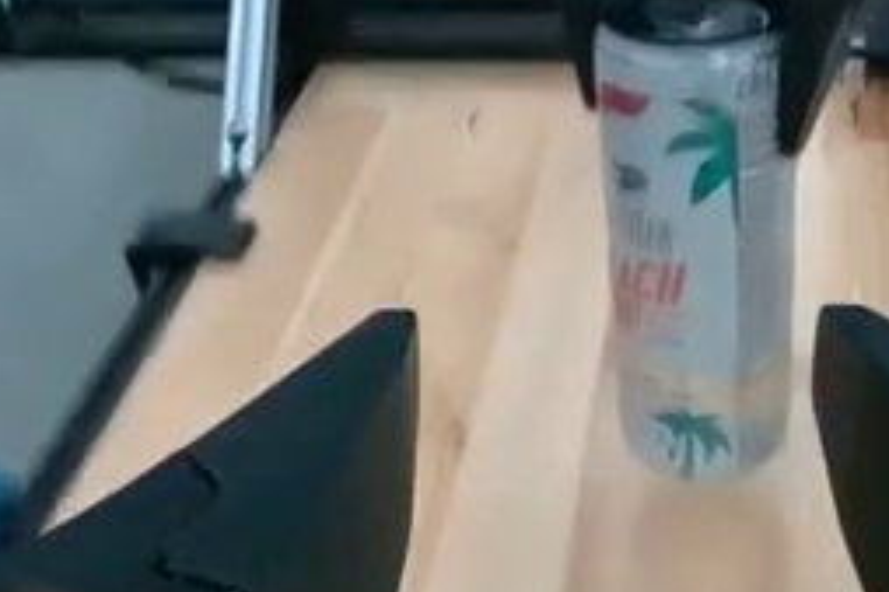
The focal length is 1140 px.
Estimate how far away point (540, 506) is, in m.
0.405
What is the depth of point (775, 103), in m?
0.310
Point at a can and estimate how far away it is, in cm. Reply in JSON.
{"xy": [691, 271], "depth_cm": 32.9}
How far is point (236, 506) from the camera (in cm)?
6.7
